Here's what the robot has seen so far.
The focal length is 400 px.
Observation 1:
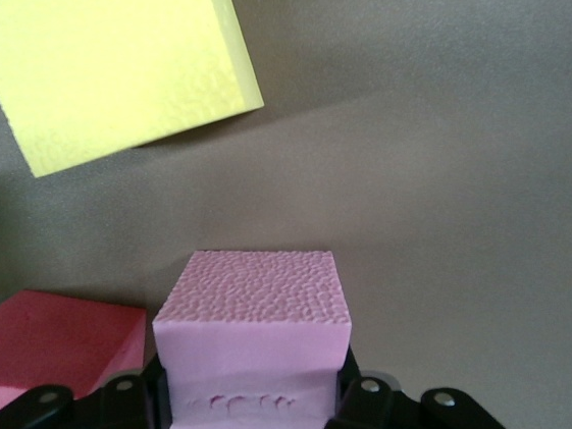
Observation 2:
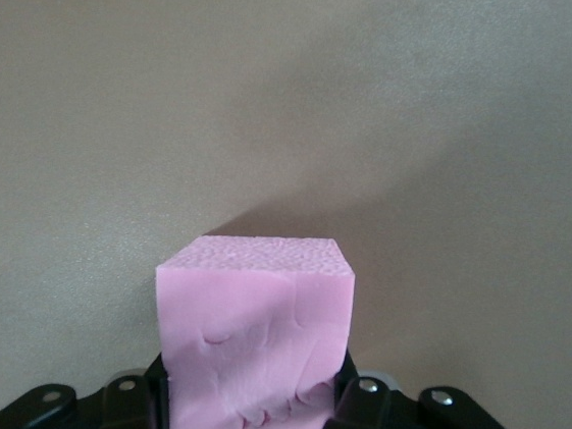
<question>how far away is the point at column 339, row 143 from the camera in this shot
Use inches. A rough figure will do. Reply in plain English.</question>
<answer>Estimated at 7 in.</answer>
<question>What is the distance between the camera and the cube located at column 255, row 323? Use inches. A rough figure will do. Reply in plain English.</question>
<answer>It's about 5 in away.</answer>
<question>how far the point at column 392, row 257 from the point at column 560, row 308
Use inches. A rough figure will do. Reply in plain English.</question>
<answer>Just about 3 in.</answer>
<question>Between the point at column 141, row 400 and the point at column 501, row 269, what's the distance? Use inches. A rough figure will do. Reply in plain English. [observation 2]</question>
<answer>Roughly 6 in.</answer>
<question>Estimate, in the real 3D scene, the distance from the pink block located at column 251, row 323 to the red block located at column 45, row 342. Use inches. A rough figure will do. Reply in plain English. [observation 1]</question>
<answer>4 in</answer>
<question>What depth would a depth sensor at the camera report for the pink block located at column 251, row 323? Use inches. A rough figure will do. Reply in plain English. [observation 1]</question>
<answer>Its depth is about 5 in.</answer>
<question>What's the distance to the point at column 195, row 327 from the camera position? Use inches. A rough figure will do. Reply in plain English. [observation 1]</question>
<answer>Depth: 5 in.</answer>
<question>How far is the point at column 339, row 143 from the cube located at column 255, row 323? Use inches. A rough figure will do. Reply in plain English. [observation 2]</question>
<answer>About 4 in, straight-line.</answer>
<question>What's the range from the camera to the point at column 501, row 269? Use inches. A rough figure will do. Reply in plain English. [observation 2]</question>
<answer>About 7 in.</answer>
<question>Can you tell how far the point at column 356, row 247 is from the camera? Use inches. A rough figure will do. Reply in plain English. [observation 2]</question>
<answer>About 7 in from the camera.</answer>
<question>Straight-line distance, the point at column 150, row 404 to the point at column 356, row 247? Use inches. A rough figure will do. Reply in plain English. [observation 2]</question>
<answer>About 4 in.</answer>
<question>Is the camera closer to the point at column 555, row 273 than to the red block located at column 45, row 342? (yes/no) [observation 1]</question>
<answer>no</answer>
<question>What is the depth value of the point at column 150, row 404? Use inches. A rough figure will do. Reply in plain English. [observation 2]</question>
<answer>4 in from the camera.</answer>
